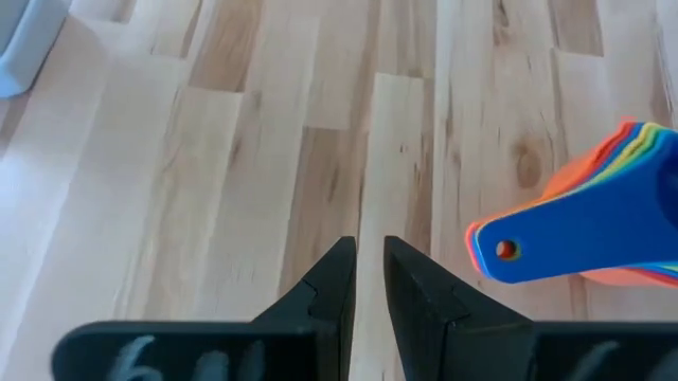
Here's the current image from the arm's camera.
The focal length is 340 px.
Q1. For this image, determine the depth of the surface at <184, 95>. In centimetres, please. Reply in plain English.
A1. In camera coordinates, the surface at <184, 95> has a depth of 23 cm.

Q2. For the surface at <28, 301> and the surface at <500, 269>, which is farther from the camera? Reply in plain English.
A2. Of the surface at <28, 301> and the surface at <500, 269>, the one sitting further away is the surface at <28, 301>.

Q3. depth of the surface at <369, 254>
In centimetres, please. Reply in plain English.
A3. The camera's distance to the surface at <369, 254> comes out to 21 cm.

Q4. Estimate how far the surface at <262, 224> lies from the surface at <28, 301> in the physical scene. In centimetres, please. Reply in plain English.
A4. The straight-line distance between the surface at <28, 301> and the surface at <262, 224> is 13 cm.

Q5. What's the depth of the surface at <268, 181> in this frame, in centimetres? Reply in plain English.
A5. The camera's distance to the surface at <268, 181> comes out to 22 cm.

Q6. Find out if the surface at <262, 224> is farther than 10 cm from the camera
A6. yes

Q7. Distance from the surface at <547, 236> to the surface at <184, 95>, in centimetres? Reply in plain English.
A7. The segment joining the surface at <184, 95> and the surface at <547, 236> has a length of 23 cm.

